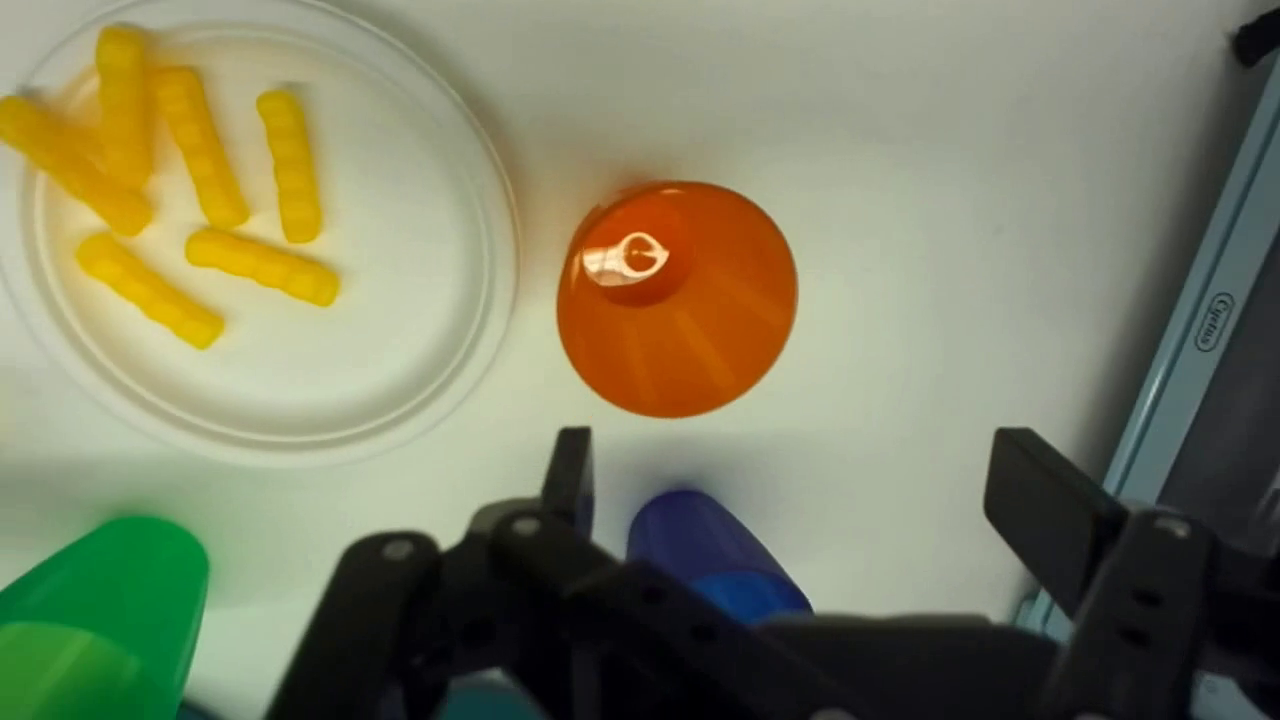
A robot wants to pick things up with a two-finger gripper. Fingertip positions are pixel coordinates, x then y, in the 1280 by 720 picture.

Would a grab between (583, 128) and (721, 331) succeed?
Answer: No

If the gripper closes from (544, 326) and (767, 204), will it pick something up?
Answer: Yes

